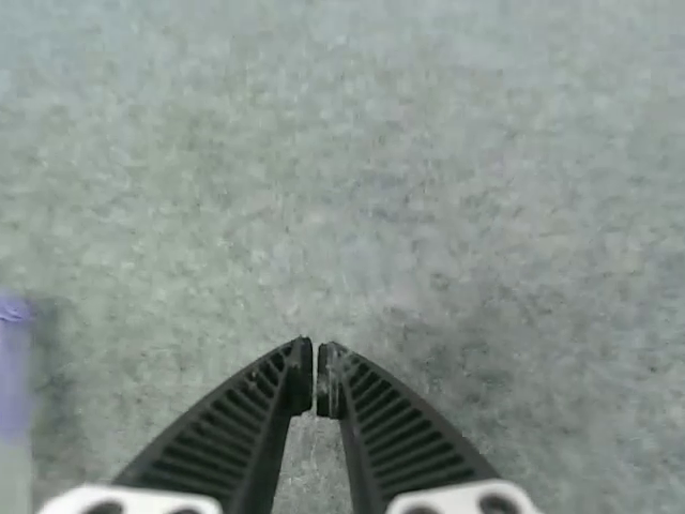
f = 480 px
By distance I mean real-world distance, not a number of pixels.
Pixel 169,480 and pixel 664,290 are 25.7cm apart.
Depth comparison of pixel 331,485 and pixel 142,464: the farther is pixel 331,485.
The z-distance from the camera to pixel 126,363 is 21.2cm.
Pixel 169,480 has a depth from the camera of 7.9cm.
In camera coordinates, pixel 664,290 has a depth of 25.1cm.
